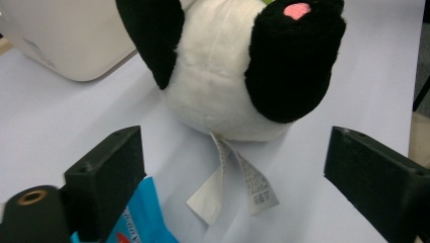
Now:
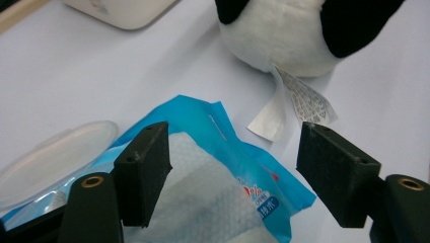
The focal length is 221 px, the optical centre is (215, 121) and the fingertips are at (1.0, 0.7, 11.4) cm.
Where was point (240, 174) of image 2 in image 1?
out of view
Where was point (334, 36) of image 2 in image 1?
[266, 105]
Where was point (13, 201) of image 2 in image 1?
out of view
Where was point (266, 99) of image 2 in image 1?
[210, 168]
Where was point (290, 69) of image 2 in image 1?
[232, 136]
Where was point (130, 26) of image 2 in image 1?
[81, 78]
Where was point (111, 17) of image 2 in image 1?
[59, 70]
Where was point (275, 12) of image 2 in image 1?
[199, 80]
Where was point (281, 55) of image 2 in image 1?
[215, 123]
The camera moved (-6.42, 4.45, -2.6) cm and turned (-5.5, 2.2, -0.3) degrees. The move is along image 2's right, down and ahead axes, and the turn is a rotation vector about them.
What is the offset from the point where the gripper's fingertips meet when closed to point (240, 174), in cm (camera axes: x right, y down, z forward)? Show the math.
Same point in image 1: out of view, so can't triangulate
Depth ≈ 12.5 cm
Right of the camera = (x - centre x) · depth / focal length = (240 - 215) · 12.5 / 221 = 1.4 cm
Down from the camera = (y - centre y) · depth / focal length = (174 - 121) · 12.5 / 221 = 3.0 cm
From the fingertips = (right, down, depth) - fingertips = (1.4, 3.0, 12.5) - (1.0, 0.7, 11.4) = (0.4, 2.3, 1.1) cm
Would the fingertips close on that exact spot? no
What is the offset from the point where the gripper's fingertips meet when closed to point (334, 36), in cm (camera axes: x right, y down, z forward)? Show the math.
Same point in image 1: (266, 105)
Lens distortion: small
Corrected for the turn = (266, 105) rotated by (5.5, -2.2, 0.3) degrees = (258, 84)
Disparity in x = 258 - 334 = -76 px
Pixels from centre = 258 - 215 = 43 px
Depth = (focal length · move right - pixels from centre · move ahead) / disparity = (221 · (-6.42) - 43 · (-2.6)) / (-76) = (-1418.82 - (-111.8)) / (-76) = -1307.02 / (-76) = 17.2 cm
Right of the camera ≈ 9.4 cm
Down from the camera ≈ -6.7 cm
From the fingertips = (right, down, depth) - fingertips = (9.4, -6.7, 17.2) - (1.0, 0.7, 11.4) = (8.4, -7.4, 5.8) cm
Would the fingertips close on that exact spot? no
